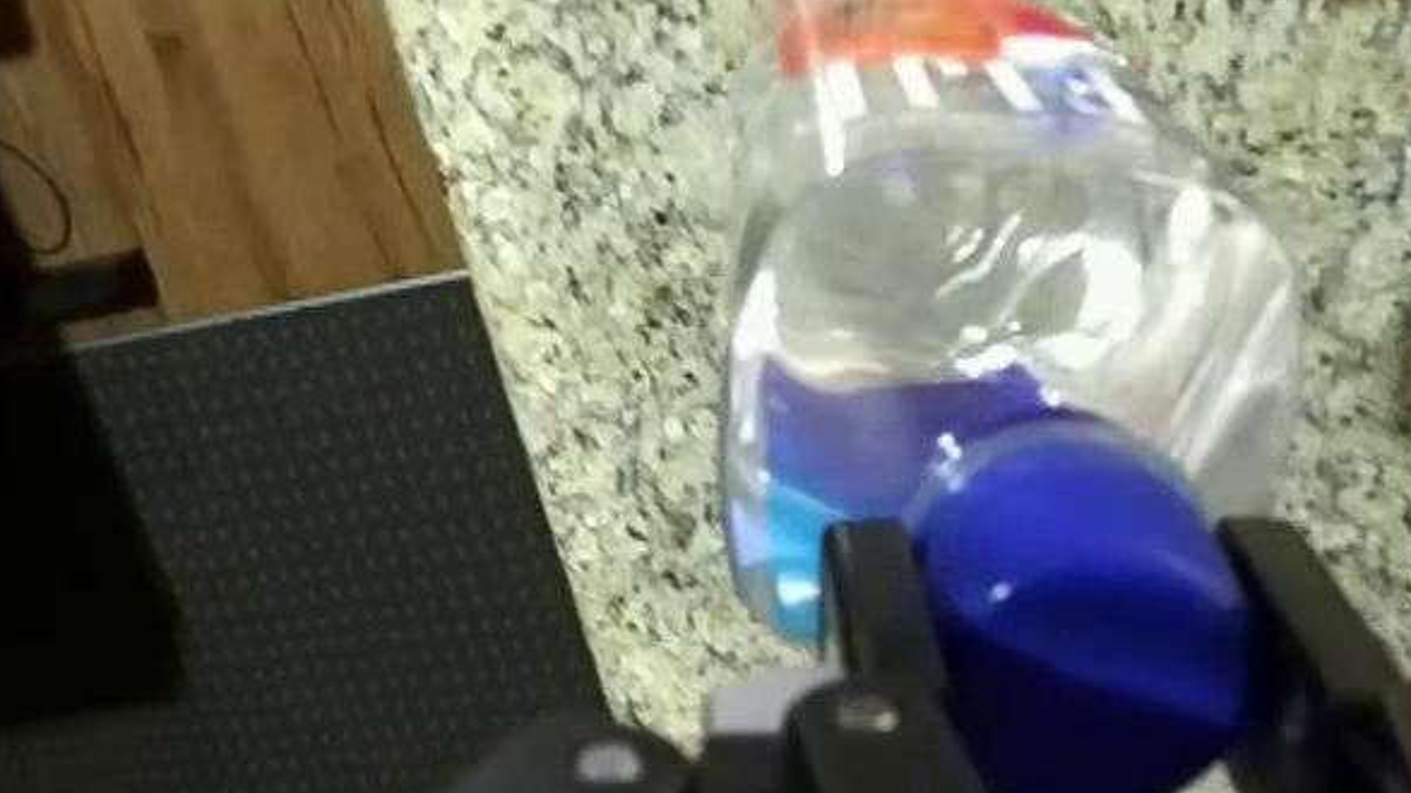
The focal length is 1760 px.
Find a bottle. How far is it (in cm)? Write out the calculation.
Pixel: (1008, 291)
Edge pixels: (726, 377), (1295, 408)
Size in the image = √((1295 - 726)² + (408 - 377)²) = 570 px
True size ≈ 6.6 cm
Distance = focal length · true size / size in the image = 1760 · 6.6 / 570 = 20.4 cm
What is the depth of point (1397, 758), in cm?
12.7
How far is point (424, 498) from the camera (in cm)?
170.5
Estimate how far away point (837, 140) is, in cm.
21.4
